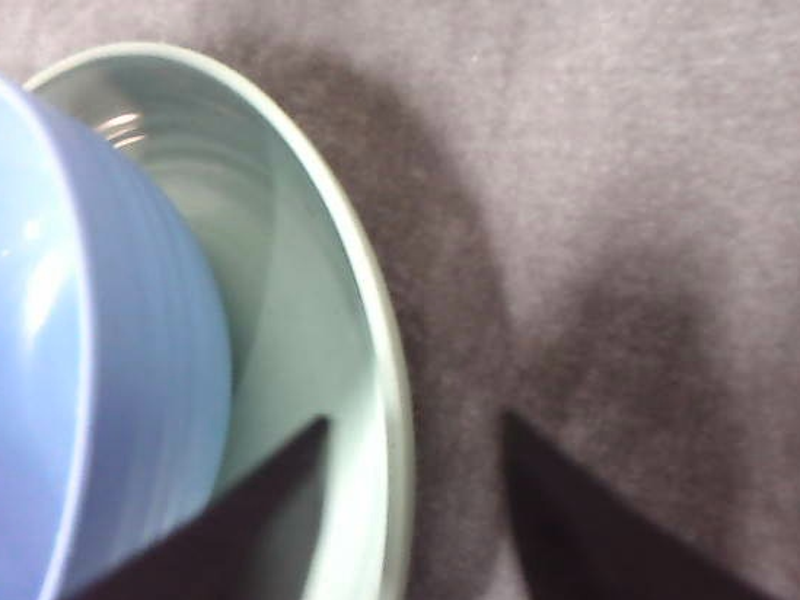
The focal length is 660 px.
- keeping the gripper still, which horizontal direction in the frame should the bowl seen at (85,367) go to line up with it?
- Right.
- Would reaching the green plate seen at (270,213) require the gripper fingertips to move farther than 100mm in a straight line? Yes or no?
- No.
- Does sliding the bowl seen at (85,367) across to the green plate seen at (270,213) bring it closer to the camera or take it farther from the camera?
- Farther.
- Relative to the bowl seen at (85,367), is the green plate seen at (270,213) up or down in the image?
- Up.
